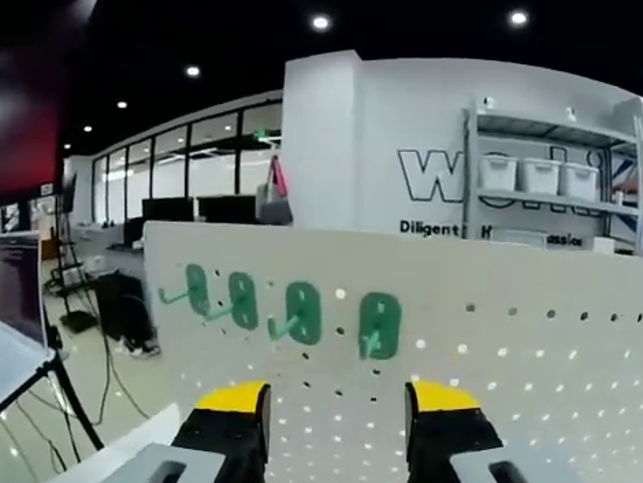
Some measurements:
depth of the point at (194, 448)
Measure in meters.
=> 0.058
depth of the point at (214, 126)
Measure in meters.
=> 3.866
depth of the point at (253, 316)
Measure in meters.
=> 0.207
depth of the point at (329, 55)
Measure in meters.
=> 2.317
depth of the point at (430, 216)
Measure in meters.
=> 2.417
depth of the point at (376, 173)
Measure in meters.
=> 2.563
